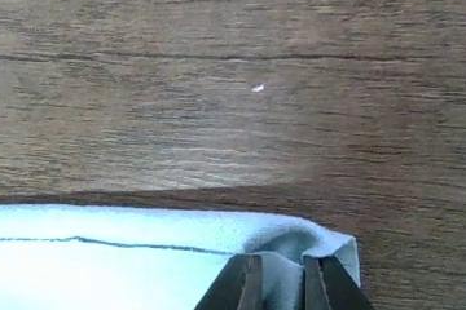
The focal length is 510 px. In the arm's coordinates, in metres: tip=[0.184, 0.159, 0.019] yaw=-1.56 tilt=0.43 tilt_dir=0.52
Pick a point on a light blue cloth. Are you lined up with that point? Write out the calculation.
Light blue cloth: at (20, 309)
Where the gripper would land: (282, 285)
Gap right in the picture ≈ -0.063 m
Gap up in the picture ≈ -0.014 m
Picture right, in the arm's axes = (cos(yaw), sin(yaw)) = (cos(-1.56), sin(-1.56)) = (0.011, -1.000)
Picture up, in the arm's axes = (-sin(yaw), cos(yaw)) = (1.000, 0.011)
Move = gap right × picture right + gap up × picture up = -0.063 × (0.011, -1.000) + (-0.014) × (1.000, 0.011) = (-0.015, 0.063) m
New position = tip + move = (0.184, 0.159) + (-0.015, 0.063) = (0.169, 0.222) m
Length of the move = √((-0.015)² + 0.063²) = 0.065 m
Lined up (within 0.02 m)? 0.065 ≥ 0.02, so no
